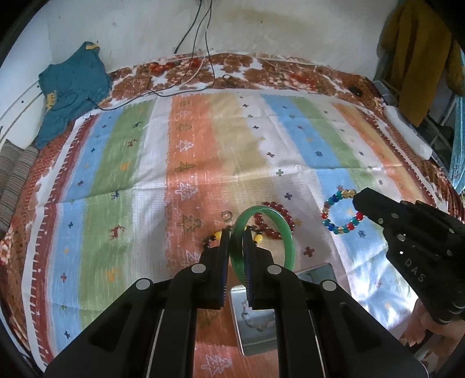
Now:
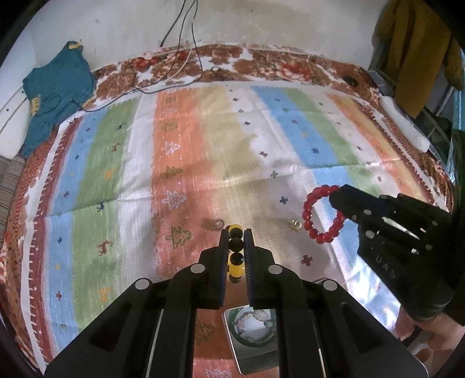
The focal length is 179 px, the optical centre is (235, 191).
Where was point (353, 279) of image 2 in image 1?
[354, 272]
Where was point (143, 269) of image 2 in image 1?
[153, 252]
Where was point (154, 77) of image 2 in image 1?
[169, 81]
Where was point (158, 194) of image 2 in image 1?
[172, 186]
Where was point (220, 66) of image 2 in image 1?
[231, 74]
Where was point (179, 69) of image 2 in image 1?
[192, 75]
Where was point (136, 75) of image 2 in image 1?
[151, 79]
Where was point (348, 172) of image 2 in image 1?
[350, 174]
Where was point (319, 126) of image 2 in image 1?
[323, 132]
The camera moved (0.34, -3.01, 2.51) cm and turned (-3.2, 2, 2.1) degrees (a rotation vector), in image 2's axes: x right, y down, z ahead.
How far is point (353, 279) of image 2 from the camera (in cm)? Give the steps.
In image 1: (354, 272)
Lens distortion: too large to triangulate
Estimated depth ≈ 23.9 cm
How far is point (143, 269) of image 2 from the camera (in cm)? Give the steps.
In image 1: (153, 252)
Lens distortion: too large to triangulate
Estimated depth ≈ 22.5 cm
